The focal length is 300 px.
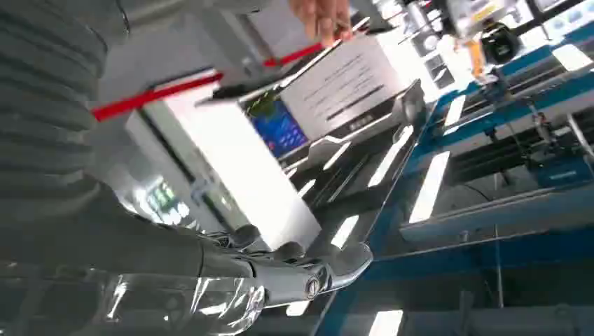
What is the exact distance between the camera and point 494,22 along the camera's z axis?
1553 millimetres

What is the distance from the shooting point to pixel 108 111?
1.153 m

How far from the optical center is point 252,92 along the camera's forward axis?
1381 millimetres

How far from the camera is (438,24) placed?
168.3 cm

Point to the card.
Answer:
(343, 78)

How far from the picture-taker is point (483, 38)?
1.613 metres
